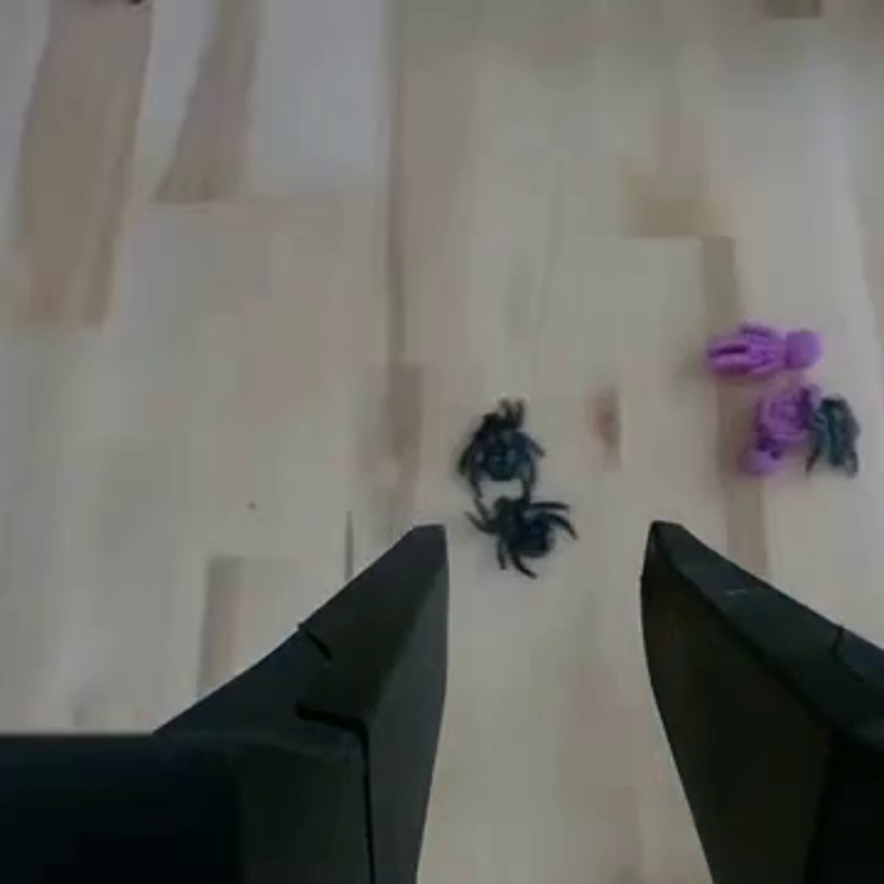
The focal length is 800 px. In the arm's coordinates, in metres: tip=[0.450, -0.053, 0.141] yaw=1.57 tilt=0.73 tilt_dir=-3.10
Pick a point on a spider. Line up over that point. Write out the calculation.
Spider: at (521, 519)
Spot straight below the gripper: (540, 667)
Error right in the picture ≈ -0.005 m
Error up in the picture ≈ 0.043 m
Picture right, in the arm's axes = (cos(yaw), sin(yaw)) = (cos(1.57), sin(1.57)) = (0.001, 1.000)
Picture up, in the arm's axes = (-sin(yaw), cos(yaw)) = (-1.000, 0.001)
Move = error right × picture right + error up × picture up = -0.005 × (0.001, 1.000) + 0.043 × (-1.000, 0.001) = (-0.043, -0.005) m
New position = tip + move = (0.450, -0.053) + (-0.043, -0.005) = (0.407, -0.058) m
Distance to move = √((-0.043)² + (-0.005)²) = 0.043 m
Lined up before the move (within 0.02 m)? 0.043 ≥ 0.02, so no
